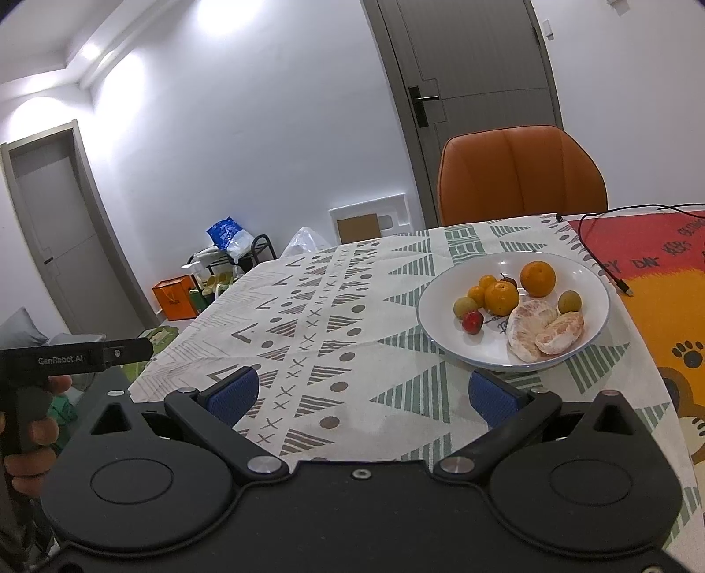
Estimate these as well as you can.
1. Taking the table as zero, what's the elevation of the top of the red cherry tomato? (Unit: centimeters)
2.5 centimetres
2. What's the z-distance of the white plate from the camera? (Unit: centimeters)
30.3 centimetres
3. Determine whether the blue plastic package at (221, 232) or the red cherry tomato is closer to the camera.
the red cherry tomato
